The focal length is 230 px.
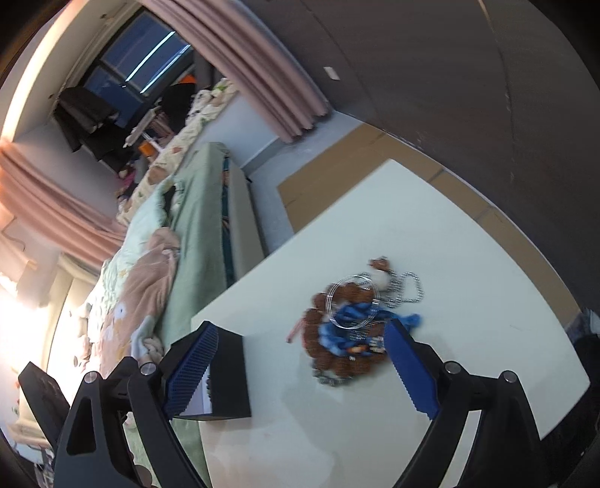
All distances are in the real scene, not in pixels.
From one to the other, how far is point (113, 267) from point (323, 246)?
1303 mm

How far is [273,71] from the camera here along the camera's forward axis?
1125mm

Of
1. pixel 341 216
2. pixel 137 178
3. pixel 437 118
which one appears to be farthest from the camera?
pixel 137 178

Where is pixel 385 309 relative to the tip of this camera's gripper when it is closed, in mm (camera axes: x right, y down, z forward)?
(82, 13, 78)

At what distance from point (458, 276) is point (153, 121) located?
2632mm

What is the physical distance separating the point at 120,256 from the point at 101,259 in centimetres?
137.3

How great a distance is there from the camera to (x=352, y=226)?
280 millimetres

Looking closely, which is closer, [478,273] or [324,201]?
[478,273]

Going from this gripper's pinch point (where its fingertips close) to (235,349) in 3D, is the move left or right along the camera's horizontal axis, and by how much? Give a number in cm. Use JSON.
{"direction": "left", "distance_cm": 8.5}

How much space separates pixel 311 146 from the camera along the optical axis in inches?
55.11

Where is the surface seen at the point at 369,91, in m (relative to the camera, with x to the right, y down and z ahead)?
(0.318, -0.753, 0.817)

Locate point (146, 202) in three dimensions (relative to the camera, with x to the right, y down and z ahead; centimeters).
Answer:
(-75.3, -26.9, 92.5)

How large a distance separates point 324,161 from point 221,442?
1.30m

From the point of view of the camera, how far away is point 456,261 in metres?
0.18

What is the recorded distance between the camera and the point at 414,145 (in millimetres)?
851

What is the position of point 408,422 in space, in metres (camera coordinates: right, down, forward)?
(0.092, 0.139, 0.140)

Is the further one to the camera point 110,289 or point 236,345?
point 110,289

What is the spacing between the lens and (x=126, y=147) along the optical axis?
1.60m

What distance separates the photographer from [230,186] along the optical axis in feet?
3.77

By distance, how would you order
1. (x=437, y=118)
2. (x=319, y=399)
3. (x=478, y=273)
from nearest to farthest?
1. (x=478, y=273)
2. (x=319, y=399)
3. (x=437, y=118)

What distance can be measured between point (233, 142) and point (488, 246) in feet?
5.70

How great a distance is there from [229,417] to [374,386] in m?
0.17

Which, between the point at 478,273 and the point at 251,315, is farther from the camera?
the point at 251,315

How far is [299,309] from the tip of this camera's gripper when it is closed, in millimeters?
143

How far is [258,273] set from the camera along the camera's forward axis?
0.34 meters

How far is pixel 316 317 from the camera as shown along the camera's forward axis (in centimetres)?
22.5

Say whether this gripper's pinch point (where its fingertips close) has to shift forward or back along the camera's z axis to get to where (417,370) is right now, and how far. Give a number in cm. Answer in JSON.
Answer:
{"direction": "back", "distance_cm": 5.5}
